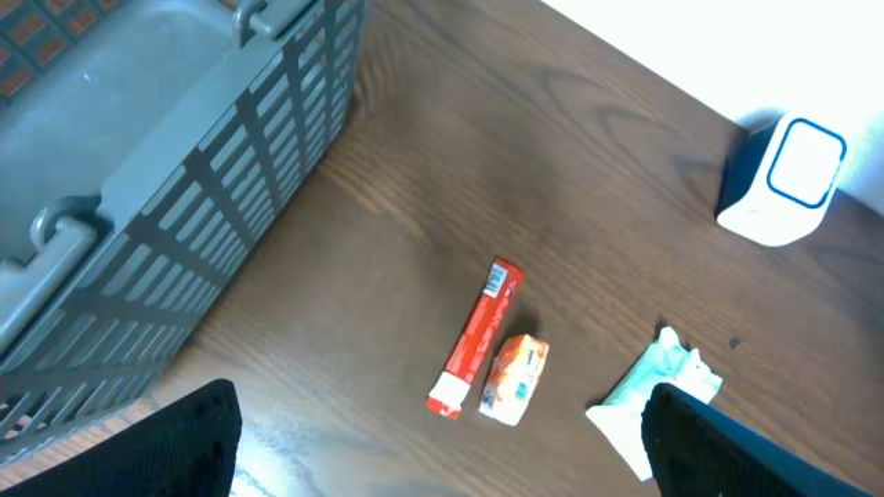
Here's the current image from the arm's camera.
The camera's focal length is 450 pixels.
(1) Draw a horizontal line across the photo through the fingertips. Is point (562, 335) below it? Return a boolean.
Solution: False.
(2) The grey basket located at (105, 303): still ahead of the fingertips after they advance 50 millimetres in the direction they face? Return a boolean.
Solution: True
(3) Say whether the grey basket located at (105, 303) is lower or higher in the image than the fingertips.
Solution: Higher.
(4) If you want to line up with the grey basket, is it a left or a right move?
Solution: Left.
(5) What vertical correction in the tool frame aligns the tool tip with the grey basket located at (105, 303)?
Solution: Down by 42 millimetres.
